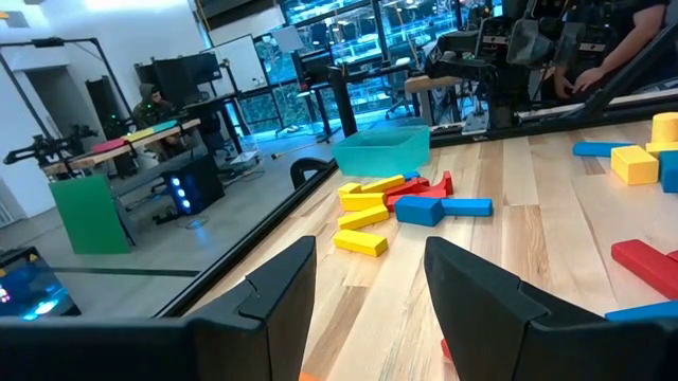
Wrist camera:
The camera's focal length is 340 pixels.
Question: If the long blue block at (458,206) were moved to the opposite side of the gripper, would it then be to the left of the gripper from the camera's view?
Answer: yes

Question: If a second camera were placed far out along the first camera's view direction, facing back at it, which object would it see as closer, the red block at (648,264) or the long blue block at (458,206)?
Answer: the long blue block

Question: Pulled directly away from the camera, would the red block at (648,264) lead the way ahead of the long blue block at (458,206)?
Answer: no

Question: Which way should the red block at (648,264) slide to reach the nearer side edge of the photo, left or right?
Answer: right

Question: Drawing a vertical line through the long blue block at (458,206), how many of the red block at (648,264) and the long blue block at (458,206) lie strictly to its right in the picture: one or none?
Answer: one

